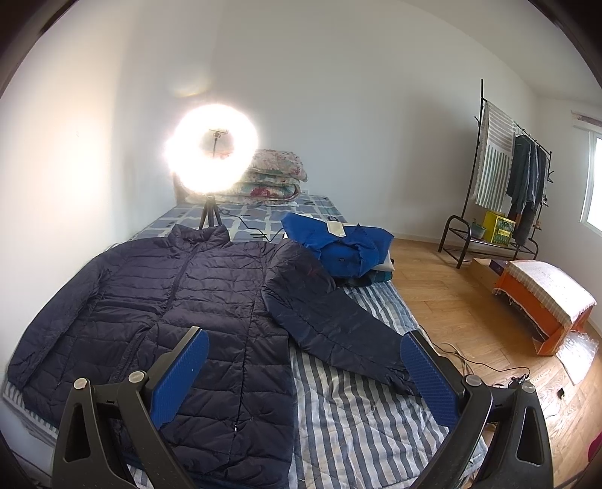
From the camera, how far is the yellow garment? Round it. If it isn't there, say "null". null
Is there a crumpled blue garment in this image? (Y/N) Y
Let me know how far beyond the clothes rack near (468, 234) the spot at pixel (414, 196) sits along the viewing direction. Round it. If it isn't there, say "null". 0.3 metres
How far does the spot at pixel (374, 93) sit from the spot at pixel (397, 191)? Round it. 0.8 metres
